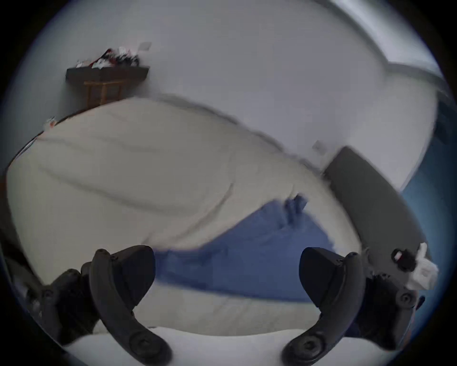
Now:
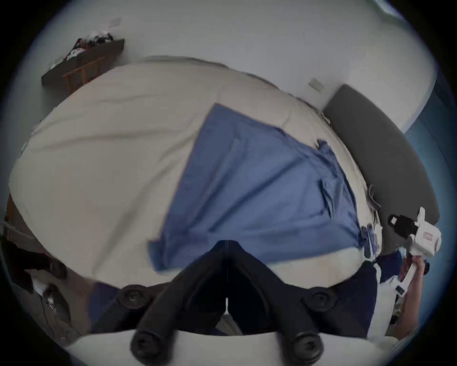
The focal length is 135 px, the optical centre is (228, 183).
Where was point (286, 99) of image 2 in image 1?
[291, 163]
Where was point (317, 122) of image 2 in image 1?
[317, 188]
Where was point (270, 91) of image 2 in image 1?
[276, 154]
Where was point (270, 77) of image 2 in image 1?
[278, 137]
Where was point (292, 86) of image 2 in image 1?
[297, 148]
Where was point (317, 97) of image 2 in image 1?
[319, 158]
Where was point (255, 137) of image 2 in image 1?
[258, 220]
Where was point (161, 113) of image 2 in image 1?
[172, 181]
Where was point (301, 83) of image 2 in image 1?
[305, 145]
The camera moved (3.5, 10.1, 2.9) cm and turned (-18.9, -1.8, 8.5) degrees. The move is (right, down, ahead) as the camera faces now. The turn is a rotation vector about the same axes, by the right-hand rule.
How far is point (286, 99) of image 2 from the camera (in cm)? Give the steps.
In image 1: (291, 163)
Lens distortion: too large to triangulate
Depth ~ 88.8 cm
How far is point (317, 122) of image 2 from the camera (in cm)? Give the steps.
In image 1: (317, 188)
Lens distortion: too large to triangulate
Depth ~ 85.1 cm
